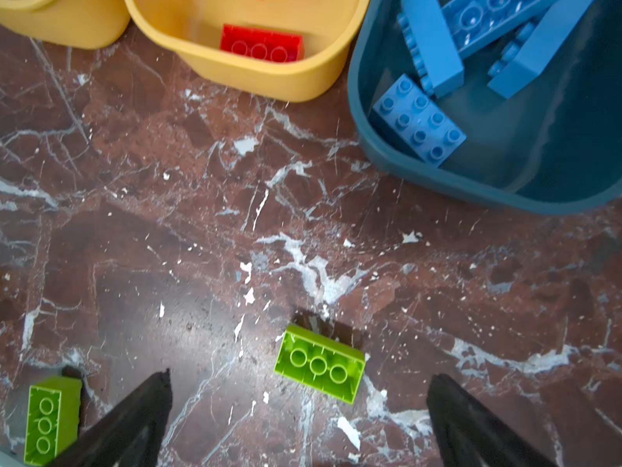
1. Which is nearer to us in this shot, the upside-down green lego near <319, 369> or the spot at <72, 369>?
the upside-down green lego near <319, 369>
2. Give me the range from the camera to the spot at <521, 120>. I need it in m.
0.212 meters
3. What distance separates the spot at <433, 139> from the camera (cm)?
19.8 centimeters
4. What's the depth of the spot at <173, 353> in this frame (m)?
0.230 meters
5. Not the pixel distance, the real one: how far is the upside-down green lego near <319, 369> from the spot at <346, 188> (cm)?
13.6 centimeters
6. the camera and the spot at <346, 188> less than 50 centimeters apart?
yes
